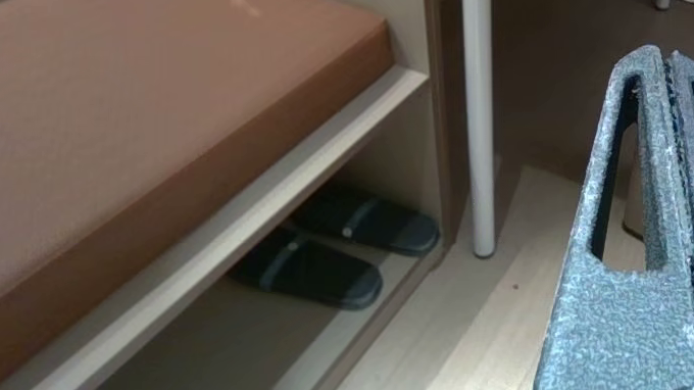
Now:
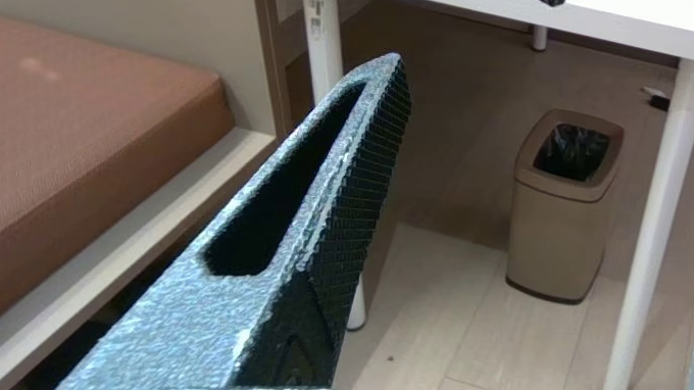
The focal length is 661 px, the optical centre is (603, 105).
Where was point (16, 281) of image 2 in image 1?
[231, 182]
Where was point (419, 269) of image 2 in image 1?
[543, 208]
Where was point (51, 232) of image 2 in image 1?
[256, 144]
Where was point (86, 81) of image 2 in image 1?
[278, 17]
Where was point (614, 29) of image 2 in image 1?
out of view
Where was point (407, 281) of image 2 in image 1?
[532, 218]
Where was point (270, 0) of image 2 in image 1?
out of view
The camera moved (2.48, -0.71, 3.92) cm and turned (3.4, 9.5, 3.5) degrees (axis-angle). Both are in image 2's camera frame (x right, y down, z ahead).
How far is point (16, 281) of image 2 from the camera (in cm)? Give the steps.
In image 1: (231, 182)
Lens distortion: too large to triangulate
Depth by eye ≈ 60.4 cm
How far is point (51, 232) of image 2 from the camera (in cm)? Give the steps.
In image 1: (256, 144)
Lens distortion: too large to triangulate
Depth by eye ≈ 63.0 cm
